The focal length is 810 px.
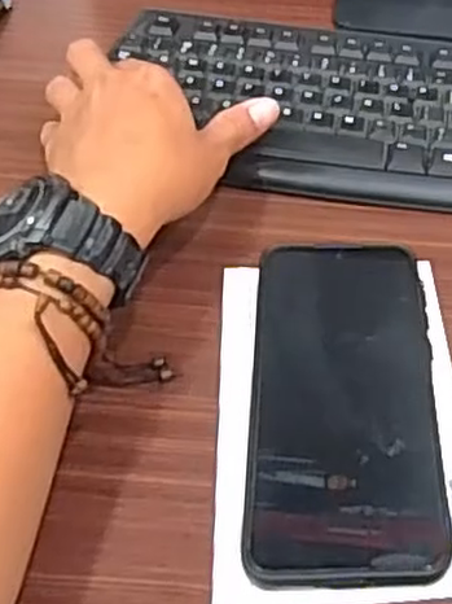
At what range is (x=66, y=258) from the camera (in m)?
0.341

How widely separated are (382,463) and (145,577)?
99 millimetres

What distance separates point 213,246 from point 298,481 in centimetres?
15.3

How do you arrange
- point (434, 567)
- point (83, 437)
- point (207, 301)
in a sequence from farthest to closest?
1. point (207, 301)
2. point (83, 437)
3. point (434, 567)

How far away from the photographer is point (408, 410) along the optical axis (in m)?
0.358

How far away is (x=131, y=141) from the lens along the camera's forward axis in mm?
382

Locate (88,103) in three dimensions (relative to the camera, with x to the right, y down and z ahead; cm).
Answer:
(-6.9, -10.0, 41.1)

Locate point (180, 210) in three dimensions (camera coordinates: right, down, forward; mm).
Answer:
(-21, -43, 387)

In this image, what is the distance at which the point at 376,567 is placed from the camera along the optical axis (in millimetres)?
327

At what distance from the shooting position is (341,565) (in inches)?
12.91

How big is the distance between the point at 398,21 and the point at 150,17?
181mm

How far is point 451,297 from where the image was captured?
0.408m

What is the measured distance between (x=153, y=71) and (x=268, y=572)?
239 mm

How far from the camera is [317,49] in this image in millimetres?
526

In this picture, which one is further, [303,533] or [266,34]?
[266,34]

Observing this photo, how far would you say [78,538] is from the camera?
1.161 ft

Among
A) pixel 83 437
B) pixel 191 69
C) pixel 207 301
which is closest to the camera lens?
pixel 83 437

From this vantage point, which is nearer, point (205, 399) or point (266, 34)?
point (205, 399)

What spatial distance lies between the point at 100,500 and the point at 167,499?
0.027 metres

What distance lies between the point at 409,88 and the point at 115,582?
31.9 cm

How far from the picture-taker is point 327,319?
391mm

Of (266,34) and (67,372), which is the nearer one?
(67,372)

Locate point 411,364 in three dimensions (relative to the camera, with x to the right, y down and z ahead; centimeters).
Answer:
(8.4, 2.8, 37.3)
